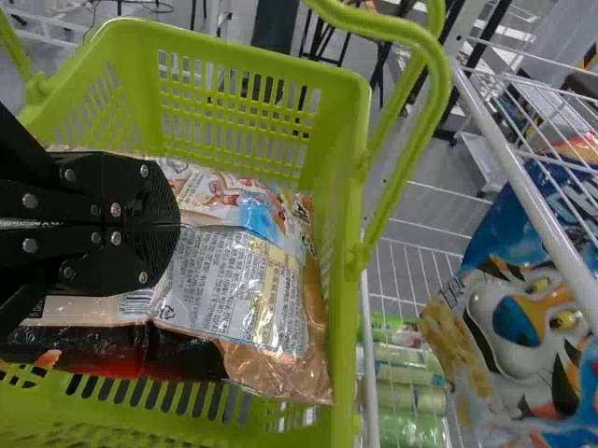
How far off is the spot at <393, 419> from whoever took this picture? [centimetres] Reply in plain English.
From the viewpoint of this photo, the spot at <393, 419> is 60.5 cm away.
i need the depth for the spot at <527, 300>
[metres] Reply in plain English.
From the lens, the spot at <527, 300> is about 0.362 m away.
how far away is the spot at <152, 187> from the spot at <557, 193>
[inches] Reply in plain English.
As the crow flies, the spot at <557, 193> to the spot at <152, 187> is 14.9 in.
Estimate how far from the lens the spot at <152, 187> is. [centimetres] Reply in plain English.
Measured from the camera, the spot at <152, 187> is 15.2 cm away.
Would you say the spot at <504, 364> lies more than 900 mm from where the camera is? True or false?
false
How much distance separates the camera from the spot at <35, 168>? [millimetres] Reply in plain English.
The distance from the camera to the spot at <35, 168> is 104 mm.
